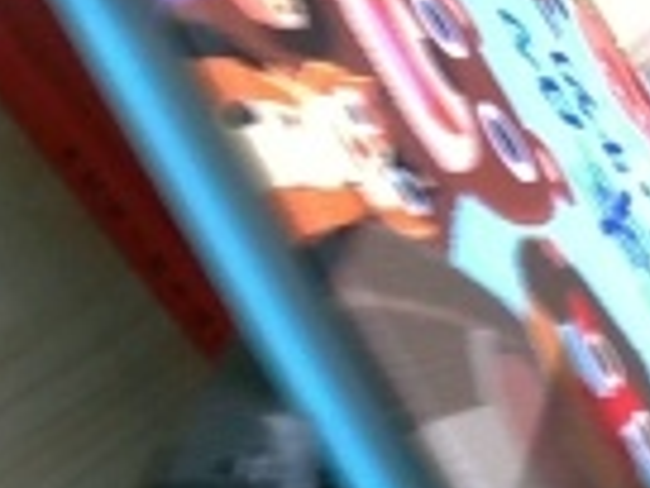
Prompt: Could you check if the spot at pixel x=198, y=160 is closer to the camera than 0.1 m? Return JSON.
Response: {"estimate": true}

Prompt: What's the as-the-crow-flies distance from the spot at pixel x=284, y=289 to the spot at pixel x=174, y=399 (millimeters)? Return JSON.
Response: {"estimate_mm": 111}

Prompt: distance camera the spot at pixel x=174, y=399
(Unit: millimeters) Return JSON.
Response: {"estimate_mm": 182}

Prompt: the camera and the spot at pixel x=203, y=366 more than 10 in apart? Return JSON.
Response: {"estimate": false}

